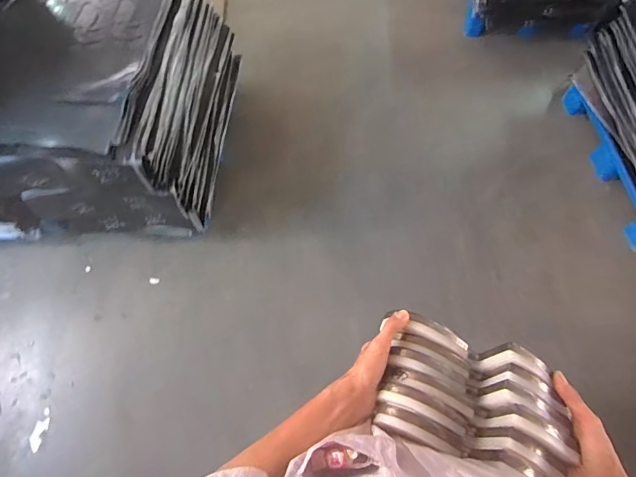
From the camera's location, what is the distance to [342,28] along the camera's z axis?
2.044 meters

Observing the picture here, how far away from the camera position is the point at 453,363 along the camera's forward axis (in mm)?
547

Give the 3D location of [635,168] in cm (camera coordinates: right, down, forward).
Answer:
(124.5, -27.7, 161.6)

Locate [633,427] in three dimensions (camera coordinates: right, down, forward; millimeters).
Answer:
(1026, 613, 1349)

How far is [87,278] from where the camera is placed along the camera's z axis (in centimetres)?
173.4

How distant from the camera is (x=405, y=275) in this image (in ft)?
5.445

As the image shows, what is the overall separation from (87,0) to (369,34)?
1199 millimetres

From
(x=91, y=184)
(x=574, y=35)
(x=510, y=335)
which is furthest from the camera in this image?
(x=574, y=35)

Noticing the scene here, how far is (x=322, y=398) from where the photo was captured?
0.505m

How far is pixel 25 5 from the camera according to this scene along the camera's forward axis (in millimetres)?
1398

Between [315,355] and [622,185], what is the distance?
4.709 ft

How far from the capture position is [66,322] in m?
1.667

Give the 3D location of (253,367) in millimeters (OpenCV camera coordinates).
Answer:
(-253, 506, 1592)

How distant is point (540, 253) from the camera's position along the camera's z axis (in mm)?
1706

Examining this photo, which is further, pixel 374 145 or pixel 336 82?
pixel 336 82

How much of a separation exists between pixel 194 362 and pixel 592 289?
160.3cm

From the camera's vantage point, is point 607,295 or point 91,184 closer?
point 91,184

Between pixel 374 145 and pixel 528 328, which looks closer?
pixel 528 328

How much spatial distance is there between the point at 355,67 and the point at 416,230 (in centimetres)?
95.1

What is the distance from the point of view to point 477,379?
560 mm

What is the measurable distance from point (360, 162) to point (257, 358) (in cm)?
96.1

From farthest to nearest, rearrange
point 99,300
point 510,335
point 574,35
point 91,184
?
point 574,35 → point 99,300 → point 510,335 → point 91,184

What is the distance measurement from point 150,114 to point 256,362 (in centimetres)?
98.7
